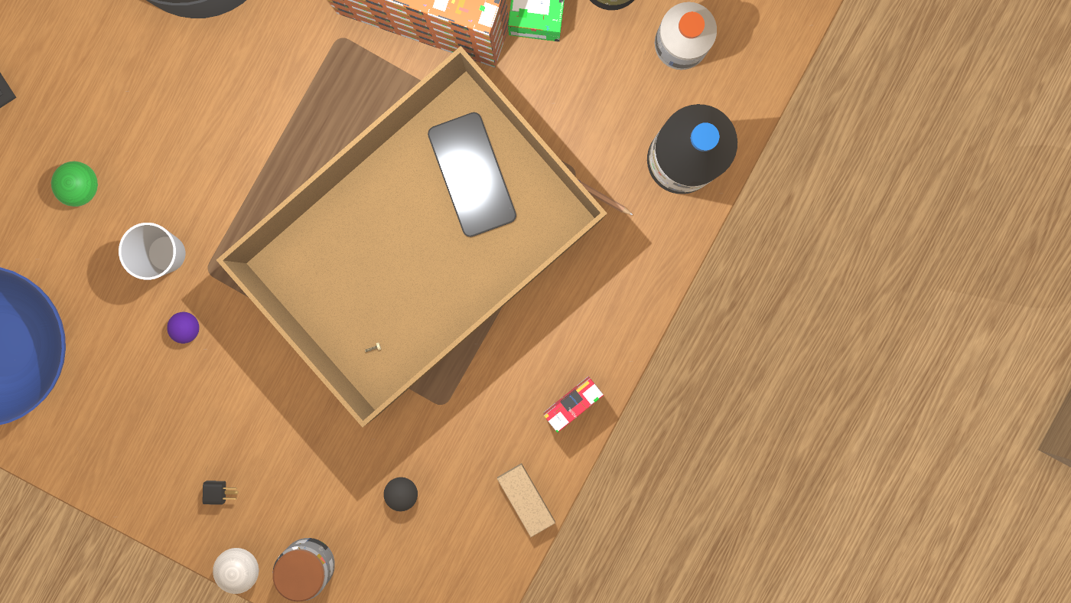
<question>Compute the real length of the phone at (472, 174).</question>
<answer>15 centimeters</answer>
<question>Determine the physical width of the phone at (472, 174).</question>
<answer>7 centimeters</answer>
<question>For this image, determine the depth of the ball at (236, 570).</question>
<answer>214 centimeters</answer>
